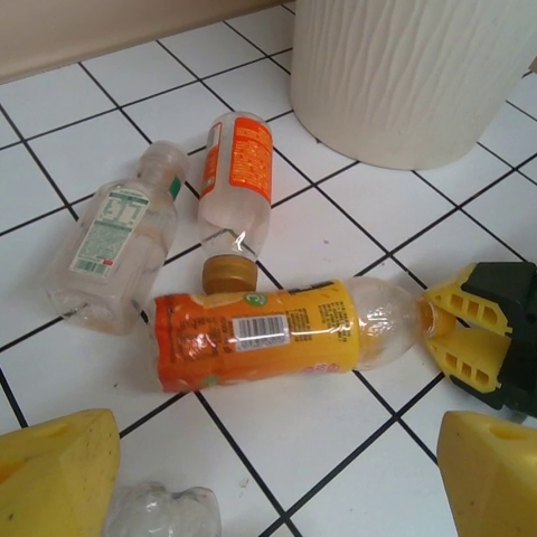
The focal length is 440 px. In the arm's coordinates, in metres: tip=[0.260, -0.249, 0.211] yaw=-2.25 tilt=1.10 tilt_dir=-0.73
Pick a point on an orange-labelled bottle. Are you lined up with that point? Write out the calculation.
Orange-labelled bottle: at (235, 180)
Spot straight below the gripper: (237, 536)
Offset right in the image ≈ -0.016 m
Offset up in the image ≈ 0.226 m
Image right, in the arm's axes = (cos(yaw), sin(yaw)) = (cos(-2.25), sin(-2.25)) = (-0.628, -0.778)
Image up, in the arm's axes = (-sin(yaw), cos(yaw)) = (0.778, -0.628)
Move = offset right × image right + offset up × image up = -0.016 × (-0.628, -0.778) + 0.226 × (0.778, -0.628) = (0.186, -0.129) m
Target = tip + move = (0.260, -0.249) + (0.186, -0.129) = (0.446, -0.378) m
Length of the move = √(0.186² + (-0.129)²) = 0.226 m
Lined up (within 0.02 m)? 0.226 ≥ 0.02, so no
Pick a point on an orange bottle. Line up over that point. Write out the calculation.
Orange bottle: at (264, 336)
Spot straight below the gripper: (237, 536)
Offset right in the image ≈ 0.008 m
Offset up in the image ≈ 0.099 m
Image right, in the arm's axes = (cos(yaw), sin(yaw)) = (cos(-2.25), sin(-2.25)) = (-0.628, -0.778)
Image up, in the arm's axes = (-sin(yaw), cos(yaw)) = (0.778, -0.628)
Move = offset right × image right + offset up × image up = 0.008 × (-0.628, -0.778) + 0.099 × (0.778, -0.628) = (0.072, -0.068) m
Target = tip + move = (0.260, -0.249) + (0.072, -0.068) = (0.332, -0.317) m
Length of the move = √(0.072² + (-0.068)²) = 0.099 m
Lined up before the move (within 0.02 m)? 0.099 ≥ 0.02, so no
